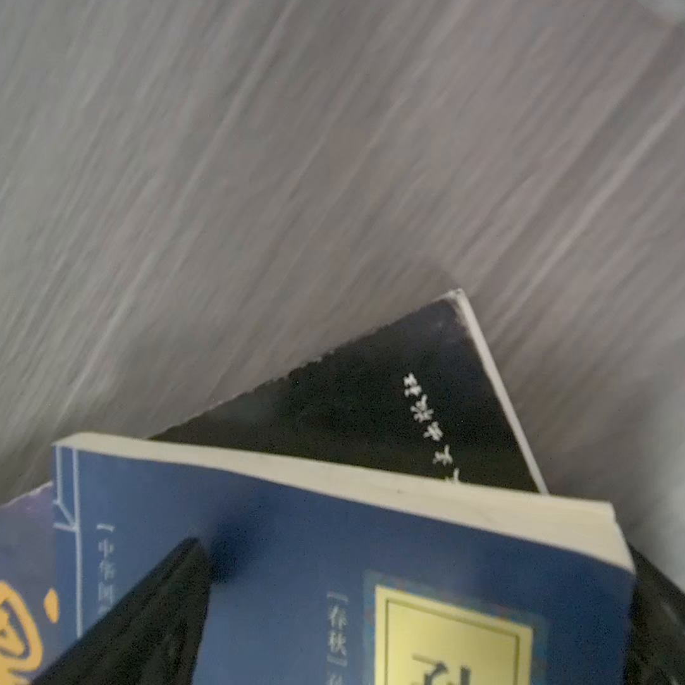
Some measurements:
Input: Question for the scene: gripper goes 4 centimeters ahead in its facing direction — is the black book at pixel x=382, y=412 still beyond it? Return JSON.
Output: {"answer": false}
